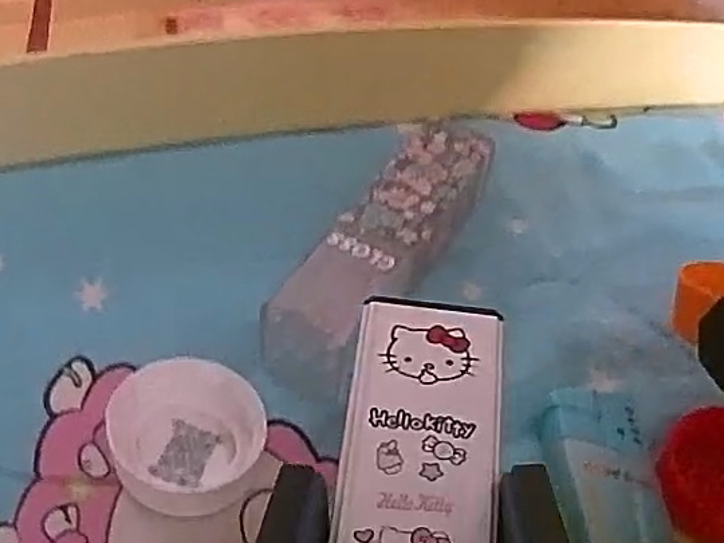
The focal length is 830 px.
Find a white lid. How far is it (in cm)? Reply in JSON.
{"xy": [183, 424], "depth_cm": 15.2}
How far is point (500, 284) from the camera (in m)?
0.200
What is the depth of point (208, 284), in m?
0.186
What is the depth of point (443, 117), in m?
0.243
